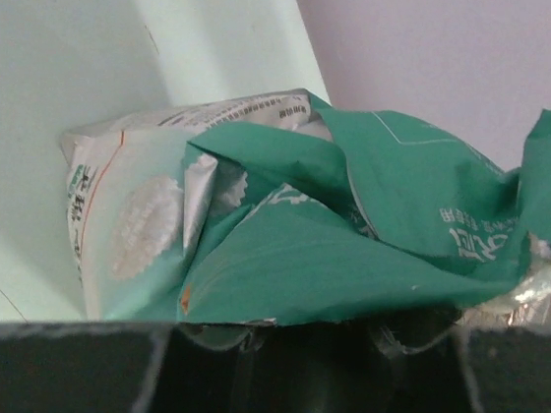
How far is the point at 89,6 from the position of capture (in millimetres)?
327

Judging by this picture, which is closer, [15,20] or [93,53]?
[15,20]

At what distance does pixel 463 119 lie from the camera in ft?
1.840

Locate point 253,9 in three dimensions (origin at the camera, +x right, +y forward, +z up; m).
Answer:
(-0.024, 0.469, 0.219)

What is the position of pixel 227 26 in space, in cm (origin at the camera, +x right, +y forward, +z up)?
(-4.8, 43.6, 18.5)

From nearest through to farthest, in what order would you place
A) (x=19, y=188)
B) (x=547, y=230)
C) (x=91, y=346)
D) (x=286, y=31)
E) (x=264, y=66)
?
(x=91, y=346), (x=547, y=230), (x=19, y=188), (x=264, y=66), (x=286, y=31)

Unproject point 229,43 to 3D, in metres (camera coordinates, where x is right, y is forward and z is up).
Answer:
(-0.046, 0.436, 0.166)

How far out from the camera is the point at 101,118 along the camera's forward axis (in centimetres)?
32.8

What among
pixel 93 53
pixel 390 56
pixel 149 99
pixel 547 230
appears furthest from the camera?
pixel 390 56

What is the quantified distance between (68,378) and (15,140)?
0.967 ft

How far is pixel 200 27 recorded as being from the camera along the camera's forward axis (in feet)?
1.335

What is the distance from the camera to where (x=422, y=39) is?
0.544 meters

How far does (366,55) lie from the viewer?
1.954ft

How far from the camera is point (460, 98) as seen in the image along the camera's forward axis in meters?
0.550

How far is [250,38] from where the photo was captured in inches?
18.15

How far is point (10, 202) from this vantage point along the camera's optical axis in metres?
0.280

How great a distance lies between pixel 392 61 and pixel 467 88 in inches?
4.40

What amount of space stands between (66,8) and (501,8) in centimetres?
46.1

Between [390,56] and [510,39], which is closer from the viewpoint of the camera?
[510,39]

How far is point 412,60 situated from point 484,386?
600 millimetres

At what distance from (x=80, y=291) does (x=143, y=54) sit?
19.1 cm

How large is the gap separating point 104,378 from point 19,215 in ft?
0.946

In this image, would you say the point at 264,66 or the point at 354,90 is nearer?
the point at 264,66
